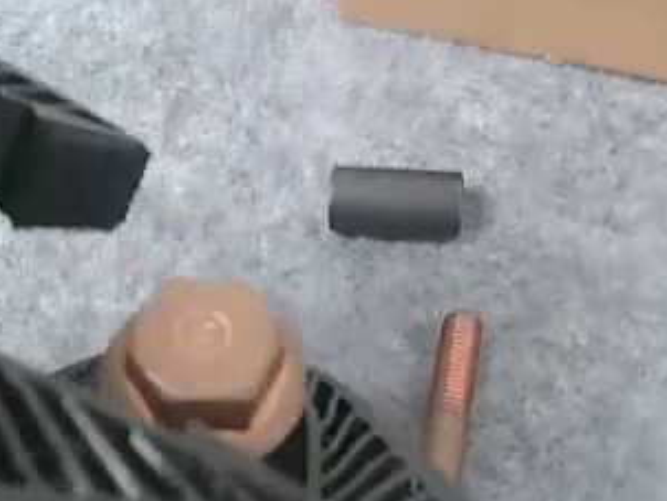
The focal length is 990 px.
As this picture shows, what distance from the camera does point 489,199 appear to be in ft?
0.903

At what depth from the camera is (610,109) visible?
29.1 centimetres

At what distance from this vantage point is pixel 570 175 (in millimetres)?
279

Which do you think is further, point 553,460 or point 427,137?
point 427,137

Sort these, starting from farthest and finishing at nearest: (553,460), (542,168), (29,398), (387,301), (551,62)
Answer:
(551,62), (542,168), (387,301), (553,460), (29,398)

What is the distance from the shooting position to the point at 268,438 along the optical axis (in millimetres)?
114

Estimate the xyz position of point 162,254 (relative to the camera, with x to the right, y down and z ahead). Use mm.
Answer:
(-46, 1, 268)

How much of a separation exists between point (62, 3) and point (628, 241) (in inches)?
7.39

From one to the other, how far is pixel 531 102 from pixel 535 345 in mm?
77

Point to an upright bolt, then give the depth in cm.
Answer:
(204, 358), 11.3 cm

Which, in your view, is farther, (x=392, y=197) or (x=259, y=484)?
(x=392, y=197)

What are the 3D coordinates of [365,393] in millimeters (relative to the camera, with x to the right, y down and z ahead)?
(8, 35, 247)

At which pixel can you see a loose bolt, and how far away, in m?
(456, 393), 0.238 m

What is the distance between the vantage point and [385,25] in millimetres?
306

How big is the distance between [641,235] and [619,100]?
0.149 ft

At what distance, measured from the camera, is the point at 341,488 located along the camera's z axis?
0.105 m

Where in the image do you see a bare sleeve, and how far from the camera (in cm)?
(396, 208), 25.8 cm

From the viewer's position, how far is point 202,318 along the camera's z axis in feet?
0.384

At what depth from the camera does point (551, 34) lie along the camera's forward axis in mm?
294

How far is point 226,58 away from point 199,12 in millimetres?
22
